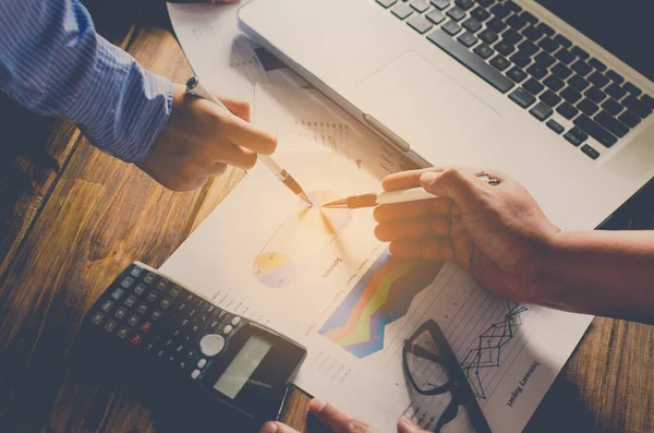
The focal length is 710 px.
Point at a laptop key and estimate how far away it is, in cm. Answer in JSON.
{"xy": [471, 61], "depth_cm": 58.5}
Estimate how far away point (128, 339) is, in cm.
47.4
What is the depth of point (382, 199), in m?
0.53
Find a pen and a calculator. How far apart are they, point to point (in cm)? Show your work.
Pen: at (263, 158), depth ~ 52.2 cm
Calculator: at (196, 343), depth ~ 47.9 cm
Gap in the image plane ~ 13.5 cm
Depth gap = 52.2 - 47.9 = 4.3 cm
Total distance = sqrt(gap in the image plane**2 + depth gap**2) = sqrt(13.5**2 + 4.3**2) = 14.2 cm
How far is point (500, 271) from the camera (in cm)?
51.5
